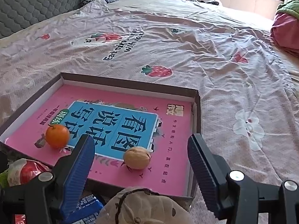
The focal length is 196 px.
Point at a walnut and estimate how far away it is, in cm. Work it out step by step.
Pixel: (136, 157)
Edge pixels: (122, 158), (150, 158)
Size in the image = 150 - 122 = 28 px
Real size: about 3.5 cm
Distance = focal length * real size / size in the image = 196 * 3.5 / 28 = 24.5 cm
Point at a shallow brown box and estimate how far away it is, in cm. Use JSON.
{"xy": [197, 106], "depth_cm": 32.9}
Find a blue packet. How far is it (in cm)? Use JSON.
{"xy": [80, 218], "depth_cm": 16.1}
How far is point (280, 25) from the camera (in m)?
0.69
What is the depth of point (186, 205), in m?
0.18
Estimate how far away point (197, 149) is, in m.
0.10
